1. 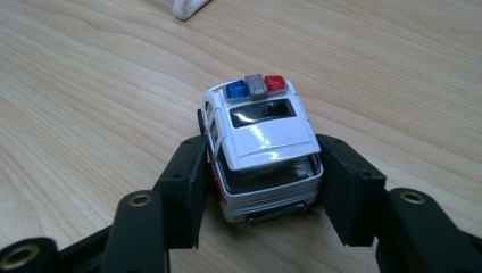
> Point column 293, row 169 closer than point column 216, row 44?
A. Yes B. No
A
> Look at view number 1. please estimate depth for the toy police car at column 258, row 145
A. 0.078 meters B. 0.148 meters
A
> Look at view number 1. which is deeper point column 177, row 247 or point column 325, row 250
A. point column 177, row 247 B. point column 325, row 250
B
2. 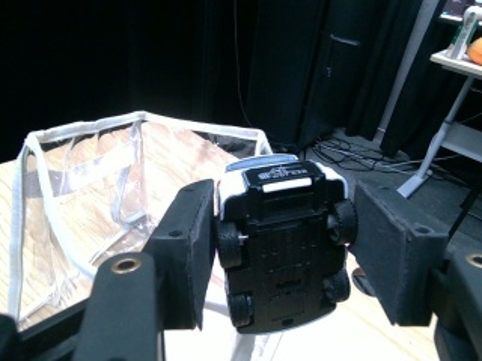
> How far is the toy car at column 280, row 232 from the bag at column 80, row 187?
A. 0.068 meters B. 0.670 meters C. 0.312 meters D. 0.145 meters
C
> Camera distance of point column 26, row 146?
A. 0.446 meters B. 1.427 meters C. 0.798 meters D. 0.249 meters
D
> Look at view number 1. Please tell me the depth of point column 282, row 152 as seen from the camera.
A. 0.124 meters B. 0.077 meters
B
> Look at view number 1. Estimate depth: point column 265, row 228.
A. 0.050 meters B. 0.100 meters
B
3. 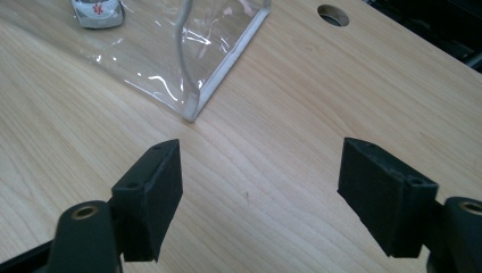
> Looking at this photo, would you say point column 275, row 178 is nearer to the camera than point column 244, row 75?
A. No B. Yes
B
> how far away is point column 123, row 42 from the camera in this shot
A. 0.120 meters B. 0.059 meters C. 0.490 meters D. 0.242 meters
D
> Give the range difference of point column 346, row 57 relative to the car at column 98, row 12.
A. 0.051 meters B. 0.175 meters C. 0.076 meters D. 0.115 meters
C
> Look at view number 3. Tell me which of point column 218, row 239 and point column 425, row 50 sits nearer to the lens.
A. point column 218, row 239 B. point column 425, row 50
A
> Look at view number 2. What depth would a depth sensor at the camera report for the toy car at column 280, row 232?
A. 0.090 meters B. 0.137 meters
A
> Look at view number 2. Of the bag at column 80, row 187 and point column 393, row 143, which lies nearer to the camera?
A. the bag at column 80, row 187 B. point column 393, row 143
A
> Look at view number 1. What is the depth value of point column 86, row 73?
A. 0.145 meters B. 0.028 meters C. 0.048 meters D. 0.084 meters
A
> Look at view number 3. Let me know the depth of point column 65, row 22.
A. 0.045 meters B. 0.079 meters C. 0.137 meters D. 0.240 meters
D
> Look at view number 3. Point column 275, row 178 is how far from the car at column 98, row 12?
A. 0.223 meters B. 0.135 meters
A
